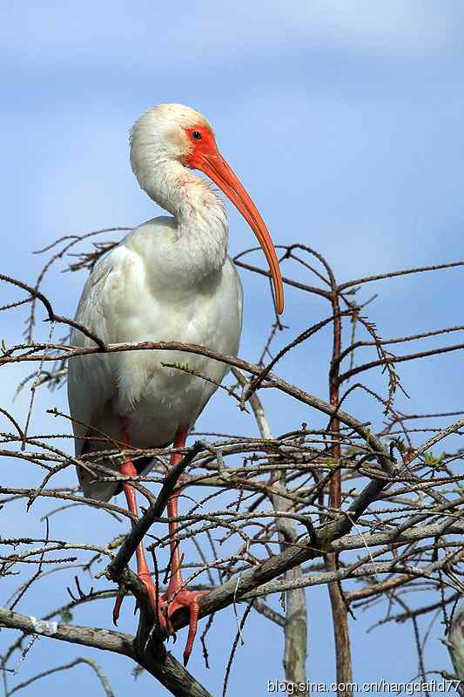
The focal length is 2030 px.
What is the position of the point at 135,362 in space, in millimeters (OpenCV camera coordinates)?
(-596, 89, 12555)

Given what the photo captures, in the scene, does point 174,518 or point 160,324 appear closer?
point 174,518

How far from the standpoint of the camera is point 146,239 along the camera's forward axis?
12.7 meters

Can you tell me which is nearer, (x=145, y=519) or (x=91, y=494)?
(x=145, y=519)

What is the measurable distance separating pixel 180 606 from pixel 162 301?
6.40ft

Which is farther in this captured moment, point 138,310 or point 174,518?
point 138,310

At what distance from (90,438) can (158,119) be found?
19.2ft

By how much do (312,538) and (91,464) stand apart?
115cm

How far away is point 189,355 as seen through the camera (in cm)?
1252

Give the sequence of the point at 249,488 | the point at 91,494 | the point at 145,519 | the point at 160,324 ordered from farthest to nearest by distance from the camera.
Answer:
the point at 91,494 → the point at 160,324 → the point at 145,519 → the point at 249,488

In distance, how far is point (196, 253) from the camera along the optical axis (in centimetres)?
1245

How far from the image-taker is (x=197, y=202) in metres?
12.8

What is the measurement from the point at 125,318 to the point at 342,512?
4.72m

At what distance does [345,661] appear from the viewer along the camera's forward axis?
497 inches

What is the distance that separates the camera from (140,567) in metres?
12.5

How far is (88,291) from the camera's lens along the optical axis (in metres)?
13.2

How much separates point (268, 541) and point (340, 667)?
457cm

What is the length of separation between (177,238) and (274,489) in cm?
564

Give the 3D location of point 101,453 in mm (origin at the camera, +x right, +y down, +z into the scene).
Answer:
(-508, 408, 7906)

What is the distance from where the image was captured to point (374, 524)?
8.68 m

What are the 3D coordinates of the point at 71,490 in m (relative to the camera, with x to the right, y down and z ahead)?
(-1.14, 1.01, 14.52)

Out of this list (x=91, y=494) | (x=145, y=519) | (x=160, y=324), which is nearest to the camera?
(x=145, y=519)

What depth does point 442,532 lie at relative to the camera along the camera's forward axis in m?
8.77
